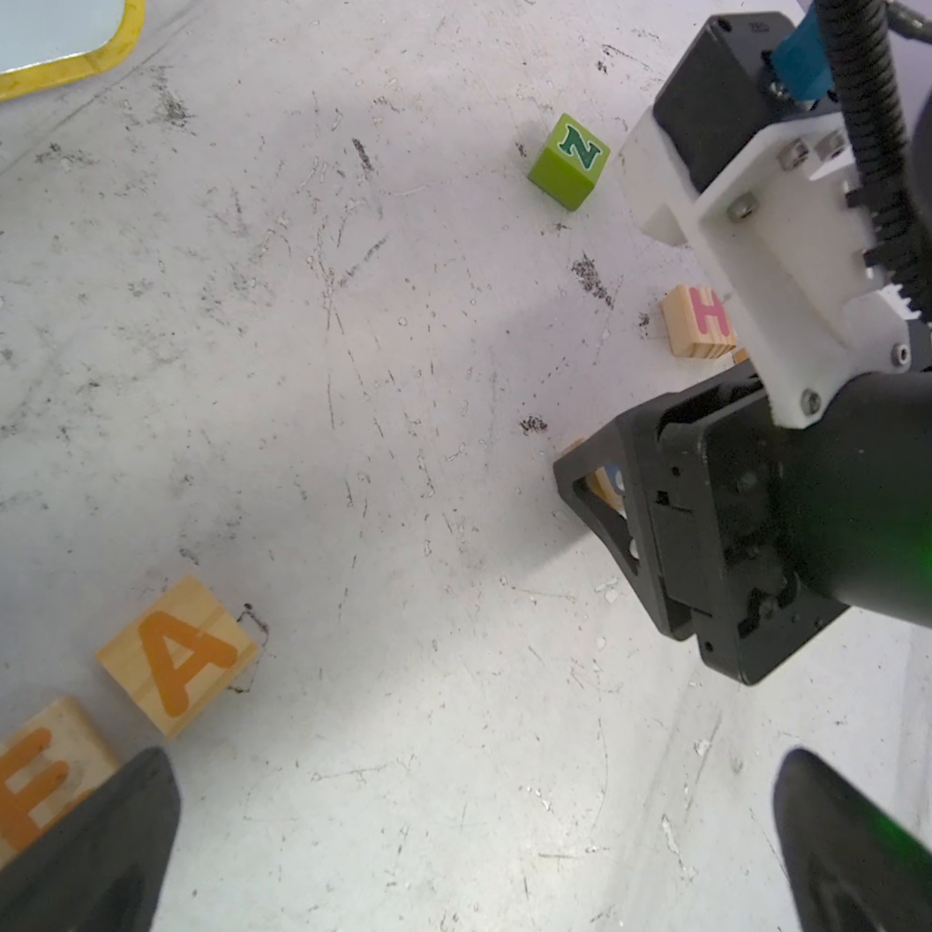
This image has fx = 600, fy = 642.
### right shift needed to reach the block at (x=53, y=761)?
No

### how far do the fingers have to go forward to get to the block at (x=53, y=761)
The fingertips would draw level with the block at (x=53, y=761) after a forward move of 3.6 cm.

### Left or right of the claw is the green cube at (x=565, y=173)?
To center on the green cube at (x=565, y=173), the arm must translate right.

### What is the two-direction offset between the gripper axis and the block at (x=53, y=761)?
In the end effector's frame, pointing the fingers straight at the block at (x=53, y=761) calls for a shift of 10.7 cm to the left and 4.3 cm down.

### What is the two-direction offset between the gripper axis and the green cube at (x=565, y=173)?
To center the green cube at (x=565, y=173) on the tool axis, the gripper moves 3.9 cm to the right and 6.9 cm up.

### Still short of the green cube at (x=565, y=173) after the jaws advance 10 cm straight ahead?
Yes

